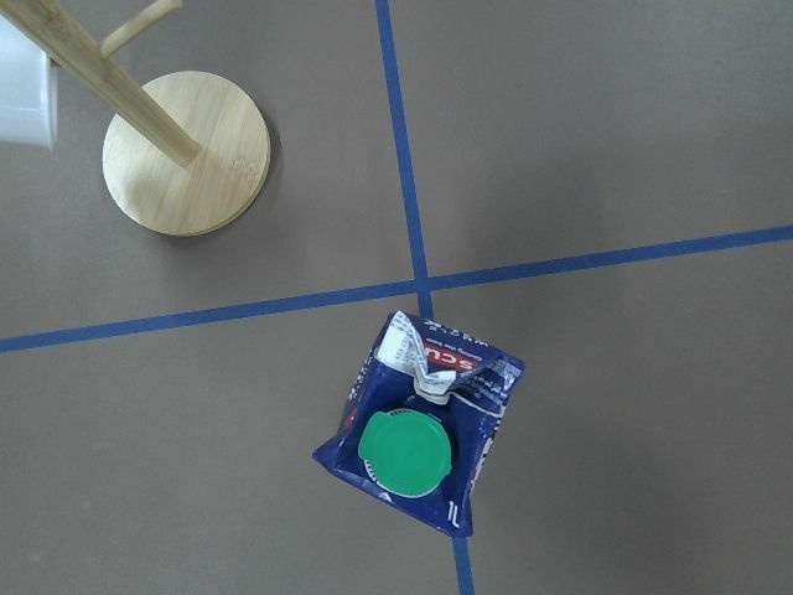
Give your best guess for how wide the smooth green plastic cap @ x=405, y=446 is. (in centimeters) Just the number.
3.5
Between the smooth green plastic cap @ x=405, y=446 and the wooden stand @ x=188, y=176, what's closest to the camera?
smooth green plastic cap
